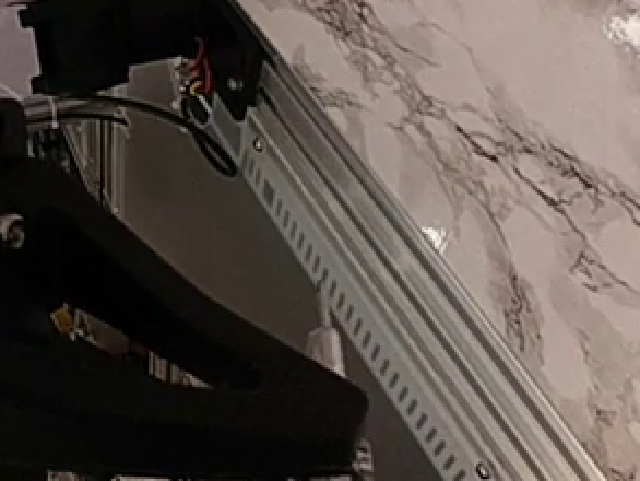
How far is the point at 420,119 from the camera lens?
1.241ft

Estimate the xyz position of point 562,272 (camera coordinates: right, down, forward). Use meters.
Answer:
(0.107, 0.015, 0.321)

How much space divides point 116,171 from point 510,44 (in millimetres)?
712

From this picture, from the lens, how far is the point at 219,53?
53.7cm

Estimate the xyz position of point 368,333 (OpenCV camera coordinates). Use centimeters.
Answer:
(3.1, 6.0, 48.2)

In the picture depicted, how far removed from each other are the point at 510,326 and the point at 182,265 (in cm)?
49.6

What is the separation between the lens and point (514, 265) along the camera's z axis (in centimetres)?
34.7

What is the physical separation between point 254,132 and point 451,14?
239mm

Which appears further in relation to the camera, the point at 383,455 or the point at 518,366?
the point at 383,455

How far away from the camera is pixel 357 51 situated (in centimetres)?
40.9

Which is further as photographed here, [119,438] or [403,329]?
[403,329]

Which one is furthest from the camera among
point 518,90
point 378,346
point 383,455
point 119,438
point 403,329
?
point 383,455

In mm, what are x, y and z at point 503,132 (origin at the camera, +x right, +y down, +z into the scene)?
(83, -48, 329)

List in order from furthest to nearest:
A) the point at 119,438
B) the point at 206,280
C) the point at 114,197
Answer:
1. the point at 114,197
2. the point at 206,280
3. the point at 119,438

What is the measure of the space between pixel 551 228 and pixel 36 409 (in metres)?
0.27

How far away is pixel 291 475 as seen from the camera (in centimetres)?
9.7

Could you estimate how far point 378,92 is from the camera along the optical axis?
40.3 centimetres

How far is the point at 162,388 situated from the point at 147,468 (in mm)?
11

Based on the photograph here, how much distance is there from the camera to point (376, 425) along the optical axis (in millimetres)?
510

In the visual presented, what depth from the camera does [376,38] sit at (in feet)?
1.27

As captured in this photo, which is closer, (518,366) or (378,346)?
(518,366)

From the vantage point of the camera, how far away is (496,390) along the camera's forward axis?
0.39m

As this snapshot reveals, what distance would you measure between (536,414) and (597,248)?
0.11m
